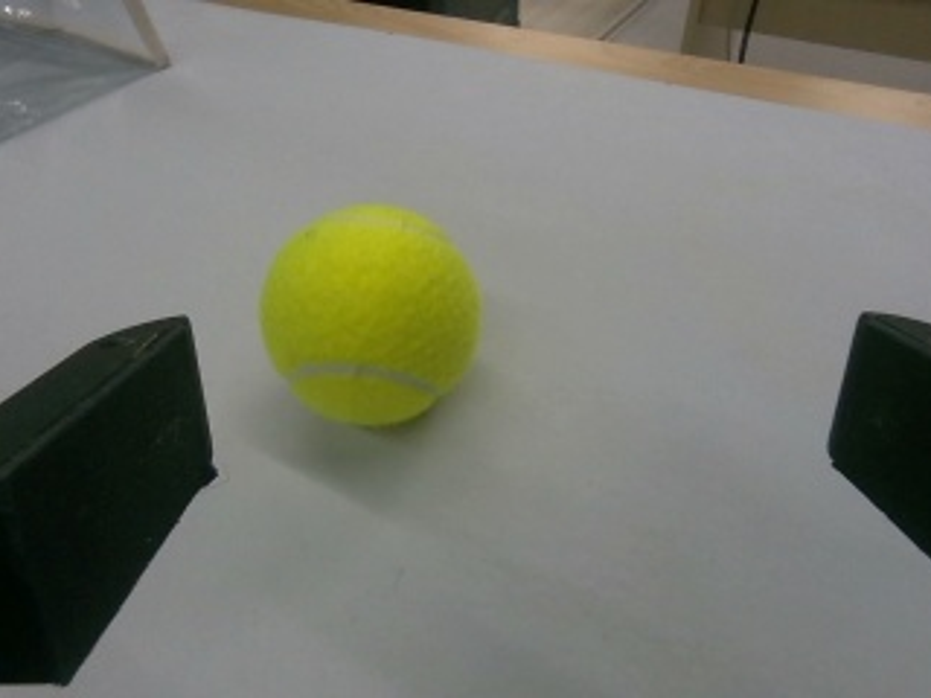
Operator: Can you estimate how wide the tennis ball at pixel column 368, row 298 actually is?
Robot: Probably around 6cm.
